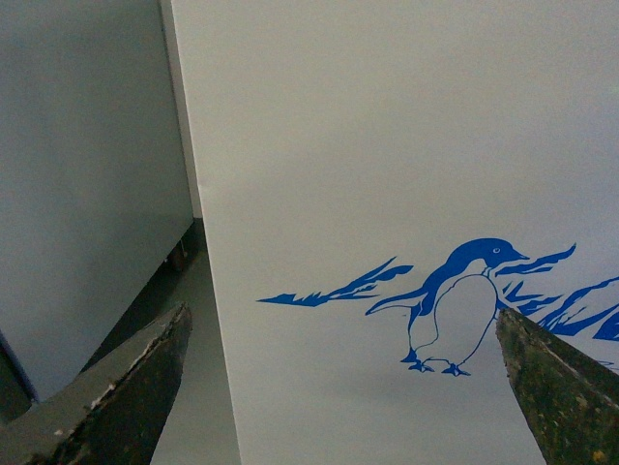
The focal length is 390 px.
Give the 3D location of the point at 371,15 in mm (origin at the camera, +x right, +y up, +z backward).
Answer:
(32, 113, -194)

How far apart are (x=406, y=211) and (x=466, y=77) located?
0.273ft

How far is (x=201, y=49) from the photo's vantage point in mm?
212

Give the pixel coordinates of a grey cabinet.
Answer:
(88,174)

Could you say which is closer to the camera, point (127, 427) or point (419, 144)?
point (127, 427)

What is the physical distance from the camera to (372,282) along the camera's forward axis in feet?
0.911

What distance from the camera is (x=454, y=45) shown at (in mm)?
196

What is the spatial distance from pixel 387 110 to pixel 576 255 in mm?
154

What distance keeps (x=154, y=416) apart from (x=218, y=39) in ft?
0.636

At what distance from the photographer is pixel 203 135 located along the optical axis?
0.238 metres

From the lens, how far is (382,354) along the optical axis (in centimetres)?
31.3

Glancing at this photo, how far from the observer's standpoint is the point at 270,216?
0.262m

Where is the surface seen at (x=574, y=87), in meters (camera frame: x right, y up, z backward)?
(0.138, 0.078, -0.199)

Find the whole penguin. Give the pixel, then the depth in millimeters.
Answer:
(464, 310), 277 millimeters

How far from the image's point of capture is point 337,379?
337 mm

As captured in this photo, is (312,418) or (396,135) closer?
(396,135)

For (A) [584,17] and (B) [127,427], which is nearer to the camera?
(B) [127,427]

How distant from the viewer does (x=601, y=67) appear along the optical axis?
0.194 meters

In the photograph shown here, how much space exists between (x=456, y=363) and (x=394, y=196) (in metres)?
0.155
